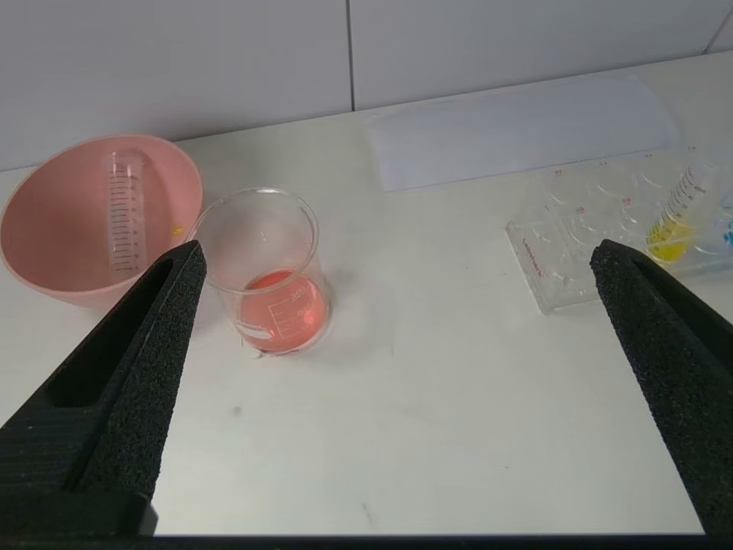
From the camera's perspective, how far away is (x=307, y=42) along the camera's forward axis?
43.6 centimetres

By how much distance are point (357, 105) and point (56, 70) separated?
27.3 cm

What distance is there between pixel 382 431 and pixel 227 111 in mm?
335

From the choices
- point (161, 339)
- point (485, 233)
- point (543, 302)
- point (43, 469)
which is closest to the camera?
point (43, 469)

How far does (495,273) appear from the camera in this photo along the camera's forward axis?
41.2 cm

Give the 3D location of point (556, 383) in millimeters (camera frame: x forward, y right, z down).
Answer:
(365, 140, 80)

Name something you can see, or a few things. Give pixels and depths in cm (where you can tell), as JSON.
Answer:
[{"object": "pink bowl", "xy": [42, 228], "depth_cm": 38.6}, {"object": "emptied clear tube", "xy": [124, 214]}, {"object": "beaker", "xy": [275, 275]}]

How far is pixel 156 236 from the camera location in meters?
0.429

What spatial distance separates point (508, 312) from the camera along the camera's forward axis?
1.295 feet

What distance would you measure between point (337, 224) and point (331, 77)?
151 mm

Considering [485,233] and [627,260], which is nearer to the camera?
[627,260]

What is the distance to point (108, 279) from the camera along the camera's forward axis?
0.408m

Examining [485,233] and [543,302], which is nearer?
[543,302]

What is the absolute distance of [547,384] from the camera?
36.5 cm

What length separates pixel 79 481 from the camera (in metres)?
0.063

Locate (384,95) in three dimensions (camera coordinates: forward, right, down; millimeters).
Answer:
(506, 19, -185)

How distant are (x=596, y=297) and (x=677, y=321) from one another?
1.088 ft

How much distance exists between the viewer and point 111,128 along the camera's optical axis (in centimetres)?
46.7
